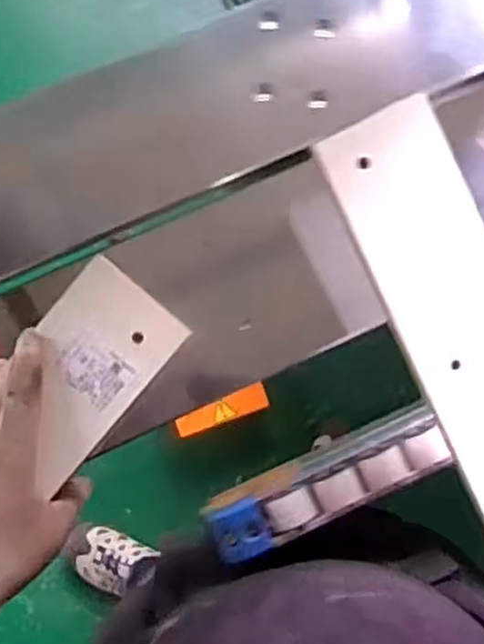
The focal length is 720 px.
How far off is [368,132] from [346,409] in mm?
994

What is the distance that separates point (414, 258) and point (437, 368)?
0.237ft

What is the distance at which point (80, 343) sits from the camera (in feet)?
1.525

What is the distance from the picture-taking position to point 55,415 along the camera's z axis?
1.521ft

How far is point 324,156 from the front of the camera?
17.60 inches

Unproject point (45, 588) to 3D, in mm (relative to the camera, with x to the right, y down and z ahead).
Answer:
(-363, 494, 1330)

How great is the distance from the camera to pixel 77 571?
132.1cm

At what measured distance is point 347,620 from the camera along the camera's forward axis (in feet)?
1.332

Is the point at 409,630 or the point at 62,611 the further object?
the point at 62,611

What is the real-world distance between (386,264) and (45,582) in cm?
111.0

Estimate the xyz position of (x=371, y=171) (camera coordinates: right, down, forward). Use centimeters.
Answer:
(8.1, -9.4, 45.2)

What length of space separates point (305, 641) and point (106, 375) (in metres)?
0.202

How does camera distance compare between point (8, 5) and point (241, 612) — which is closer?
point (241, 612)

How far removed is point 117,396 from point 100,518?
3.227 feet

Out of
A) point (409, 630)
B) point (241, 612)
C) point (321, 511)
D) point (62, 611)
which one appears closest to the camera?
point (409, 630)

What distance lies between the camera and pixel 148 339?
46.5cm

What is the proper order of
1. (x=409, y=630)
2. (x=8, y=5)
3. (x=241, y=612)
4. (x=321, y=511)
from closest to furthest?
1. (x=409, y=630)
2. (x=241, y=612)
3. (x=321, y=511)
4. (x=8, y=5)

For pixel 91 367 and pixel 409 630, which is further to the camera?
pixel 91 367

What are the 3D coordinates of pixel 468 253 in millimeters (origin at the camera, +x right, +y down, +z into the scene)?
(146, -44, 458)

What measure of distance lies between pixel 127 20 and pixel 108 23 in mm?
39

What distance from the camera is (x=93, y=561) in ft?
4.296

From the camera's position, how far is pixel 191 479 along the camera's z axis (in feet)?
4.628

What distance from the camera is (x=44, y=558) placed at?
445 mm
